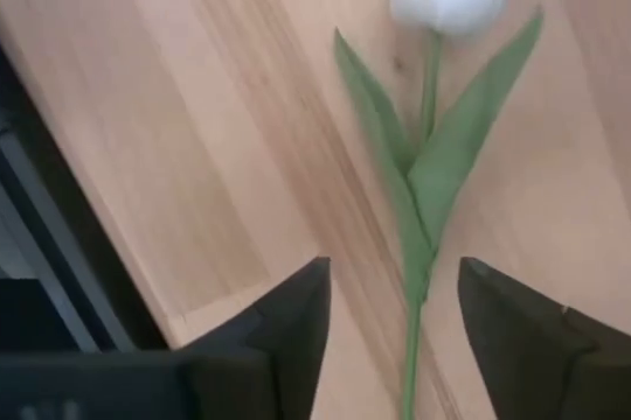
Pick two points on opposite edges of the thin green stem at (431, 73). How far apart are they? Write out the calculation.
Actual size ≈ 4.0 cm
Opposite edges: (425, 143), (435, 31)
Size in the image = sqrt((435 - 425)^2 + (143 - 31)^2) = 112 px
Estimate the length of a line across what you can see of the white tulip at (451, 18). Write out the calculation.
Actual size ≈ 3.7 cm
Opposite edges: (395, 18), (496, 18)
Size in the image = 496 - 395 = 101 px
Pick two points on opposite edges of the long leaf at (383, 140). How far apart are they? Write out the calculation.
Actual size ≈ 8.6 cm
Opposite edges: (360, 62), (425, 280)
Size in the image = sqrt((425 - 360)^2 + (280 - 62)^2) = 227 px
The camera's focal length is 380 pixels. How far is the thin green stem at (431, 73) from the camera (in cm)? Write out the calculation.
Distance from the camera = focal length * actual size / size in the image = 380 * 4.0 / 112 = 13.6 cm
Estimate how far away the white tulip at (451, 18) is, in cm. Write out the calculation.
Distance from the camera = focal length * actual size / size in the image = 380 * 3.7 / 101 = 13.9 cm
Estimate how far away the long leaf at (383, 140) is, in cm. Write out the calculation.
Distance from the camera = focal length * actual size / size in the image = 380 * 8.6 / 227 = 14.4 cm
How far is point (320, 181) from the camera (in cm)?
14.1
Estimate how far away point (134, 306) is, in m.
0.146
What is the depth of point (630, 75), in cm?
14.1
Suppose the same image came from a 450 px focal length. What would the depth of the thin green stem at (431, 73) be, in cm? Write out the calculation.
Distance from the camera = focal length * actual size / size in the image = 450 * 4.0 / 112 = 16.1 cm
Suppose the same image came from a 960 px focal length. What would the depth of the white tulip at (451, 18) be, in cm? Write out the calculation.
Distance from the camera = focal length * actual size / size in the image = 960 * 3.7 / 101 = 35.2 cm
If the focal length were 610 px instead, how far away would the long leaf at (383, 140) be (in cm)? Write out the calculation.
Distance from the camera = focal length * actual size / size in the image = 610 * 8.6 / 227 = 23.1 cm
